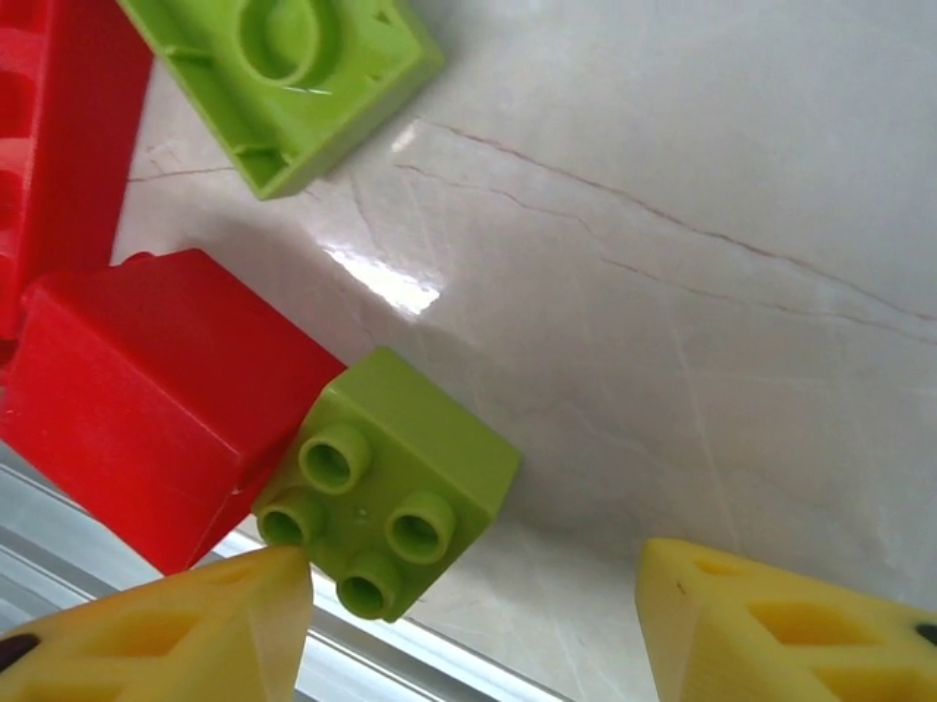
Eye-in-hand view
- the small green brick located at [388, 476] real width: 31 mm
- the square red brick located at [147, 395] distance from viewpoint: 79 mm
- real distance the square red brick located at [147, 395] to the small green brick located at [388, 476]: 35 mm
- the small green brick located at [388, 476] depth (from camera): 85 mm
